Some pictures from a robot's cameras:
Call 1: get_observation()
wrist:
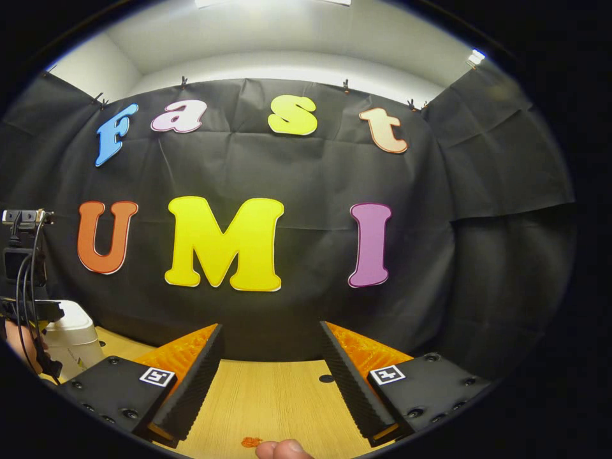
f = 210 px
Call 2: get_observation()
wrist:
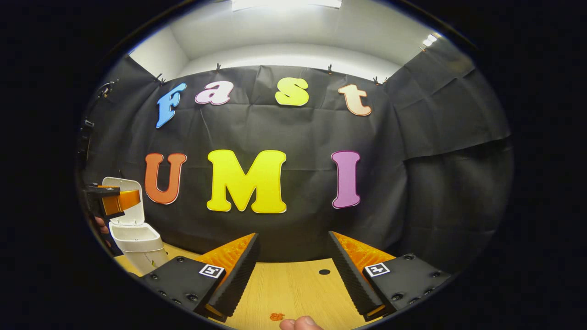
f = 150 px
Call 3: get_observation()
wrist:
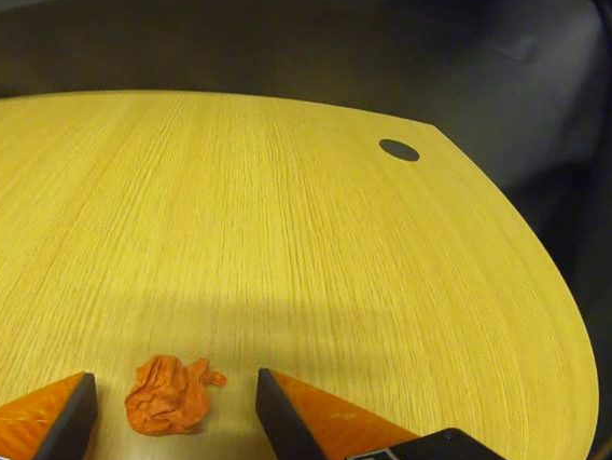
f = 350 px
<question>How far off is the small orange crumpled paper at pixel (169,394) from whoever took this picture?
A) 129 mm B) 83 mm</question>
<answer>A) 129 mm</answer>
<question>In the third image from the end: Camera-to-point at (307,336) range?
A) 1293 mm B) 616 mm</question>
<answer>B) 616 mm</answer>
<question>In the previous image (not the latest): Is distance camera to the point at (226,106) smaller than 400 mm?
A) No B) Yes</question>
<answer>A) No</answer>
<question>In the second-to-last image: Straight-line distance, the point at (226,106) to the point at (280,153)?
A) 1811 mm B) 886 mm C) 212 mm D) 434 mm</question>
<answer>D) 434 mm</answer>
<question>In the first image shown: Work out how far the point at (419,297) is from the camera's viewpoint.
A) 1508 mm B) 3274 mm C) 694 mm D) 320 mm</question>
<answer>C) 694 mm</answer>
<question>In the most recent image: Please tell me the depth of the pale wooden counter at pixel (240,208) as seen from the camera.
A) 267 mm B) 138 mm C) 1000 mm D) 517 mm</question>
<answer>A) 267 mm</answer>
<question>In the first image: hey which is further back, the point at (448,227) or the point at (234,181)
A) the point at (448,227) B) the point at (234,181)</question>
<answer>A) the point at (448,227)</answer>
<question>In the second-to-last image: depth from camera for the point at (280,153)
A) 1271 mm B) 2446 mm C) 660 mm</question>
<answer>C) 660 mm</answer>
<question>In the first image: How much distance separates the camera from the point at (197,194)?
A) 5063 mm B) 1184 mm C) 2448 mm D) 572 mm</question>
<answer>D) 572 mm</answer>
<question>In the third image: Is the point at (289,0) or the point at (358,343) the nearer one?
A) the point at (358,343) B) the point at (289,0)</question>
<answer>A) the point at (358,343)</answer>
